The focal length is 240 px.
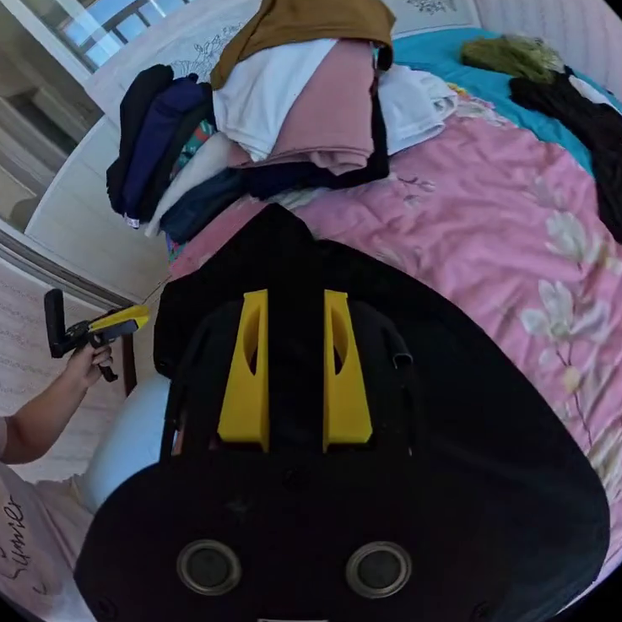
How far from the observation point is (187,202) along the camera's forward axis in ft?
1.398

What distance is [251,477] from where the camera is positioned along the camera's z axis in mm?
46

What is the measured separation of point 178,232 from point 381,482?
0.559 meters

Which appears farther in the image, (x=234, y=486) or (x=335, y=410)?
(x=335, y=410)

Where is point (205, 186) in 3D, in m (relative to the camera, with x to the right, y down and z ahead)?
(-0.216, -0.253, 0.413)

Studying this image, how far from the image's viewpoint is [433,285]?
10.04 inches

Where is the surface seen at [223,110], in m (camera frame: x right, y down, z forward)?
(-0.132, -0.307, 0.266)

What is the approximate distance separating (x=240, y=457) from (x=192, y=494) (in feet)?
0.049

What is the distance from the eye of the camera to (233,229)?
0.418 metres

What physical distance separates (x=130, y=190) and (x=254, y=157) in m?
0.291

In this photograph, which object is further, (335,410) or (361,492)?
(335,410)

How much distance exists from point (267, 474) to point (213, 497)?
0.045ft

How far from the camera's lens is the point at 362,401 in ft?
0.230

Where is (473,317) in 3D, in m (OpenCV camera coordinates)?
(0.183, 0.010, 0.231)

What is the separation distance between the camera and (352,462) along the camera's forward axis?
0.050 metres

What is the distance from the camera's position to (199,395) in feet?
0.226

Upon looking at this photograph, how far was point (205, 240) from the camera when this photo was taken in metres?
0.437

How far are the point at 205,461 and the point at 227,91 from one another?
42.0 cm

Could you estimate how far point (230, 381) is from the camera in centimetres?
7.3

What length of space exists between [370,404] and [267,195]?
15.94 inches
